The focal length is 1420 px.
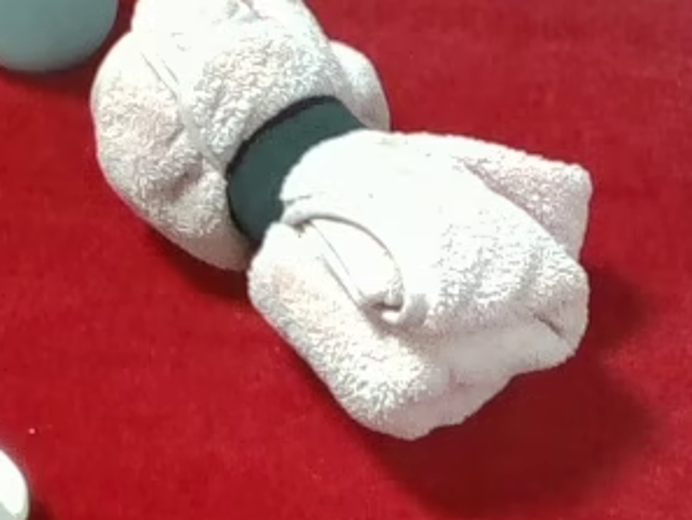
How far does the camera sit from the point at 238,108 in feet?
1.504

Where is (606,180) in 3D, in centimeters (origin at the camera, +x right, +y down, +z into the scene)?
(10.0, -3.0, 55.2)

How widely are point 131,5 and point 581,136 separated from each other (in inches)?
7.70

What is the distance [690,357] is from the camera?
495 mm

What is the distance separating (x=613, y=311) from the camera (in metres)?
0.507

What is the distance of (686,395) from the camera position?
48.4cm

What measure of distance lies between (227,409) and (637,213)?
180mm

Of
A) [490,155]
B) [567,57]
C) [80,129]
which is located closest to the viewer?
[490,155]

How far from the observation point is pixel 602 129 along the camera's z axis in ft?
1.880

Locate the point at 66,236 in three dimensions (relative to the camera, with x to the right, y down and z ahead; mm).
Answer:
(-102, -9, 512)

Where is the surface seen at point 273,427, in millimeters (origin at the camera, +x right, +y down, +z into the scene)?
(-24, 55, 461)

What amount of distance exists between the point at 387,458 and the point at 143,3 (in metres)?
0.175

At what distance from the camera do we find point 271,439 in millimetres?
458

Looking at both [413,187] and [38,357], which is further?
[38,357]

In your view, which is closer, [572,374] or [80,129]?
[572,374]

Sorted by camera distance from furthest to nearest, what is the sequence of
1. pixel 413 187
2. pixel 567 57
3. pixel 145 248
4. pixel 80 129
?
pixel 567 57 > pixel 80 129 > pixel 145 248 > pixel 413 187

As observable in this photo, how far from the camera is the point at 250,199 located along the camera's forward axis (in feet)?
1.500

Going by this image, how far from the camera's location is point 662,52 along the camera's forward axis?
0.608 metres

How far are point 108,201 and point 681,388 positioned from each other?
0.708ft

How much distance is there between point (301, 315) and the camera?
433mm

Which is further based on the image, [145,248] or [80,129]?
[80,129]

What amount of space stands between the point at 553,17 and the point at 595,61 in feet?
0.106

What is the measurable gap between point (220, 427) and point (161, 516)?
3.8cm
